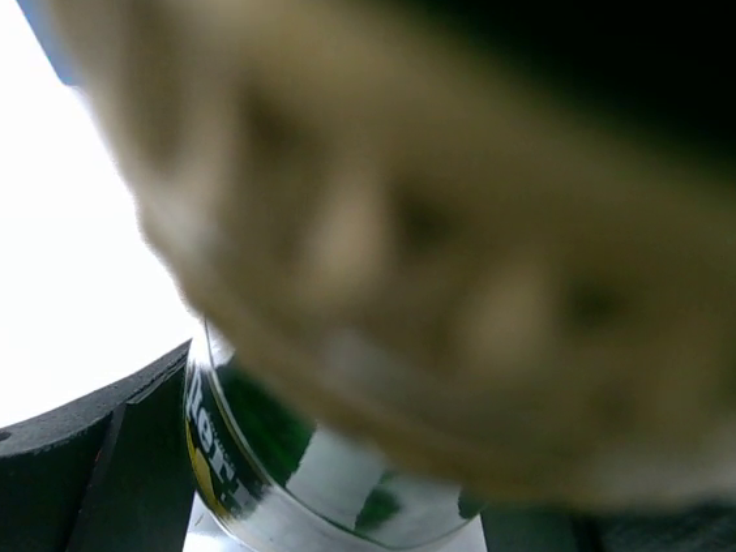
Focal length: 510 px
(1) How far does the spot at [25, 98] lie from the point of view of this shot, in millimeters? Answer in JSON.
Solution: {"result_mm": 194}
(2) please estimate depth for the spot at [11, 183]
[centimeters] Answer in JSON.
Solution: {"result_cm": 18.3}
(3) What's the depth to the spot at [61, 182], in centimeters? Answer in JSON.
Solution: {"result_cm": 18.7}
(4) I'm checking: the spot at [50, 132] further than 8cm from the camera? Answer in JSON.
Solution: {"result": true}
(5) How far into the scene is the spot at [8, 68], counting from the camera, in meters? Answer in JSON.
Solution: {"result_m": 0.196}
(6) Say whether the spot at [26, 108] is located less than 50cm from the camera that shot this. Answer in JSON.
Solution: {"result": true}
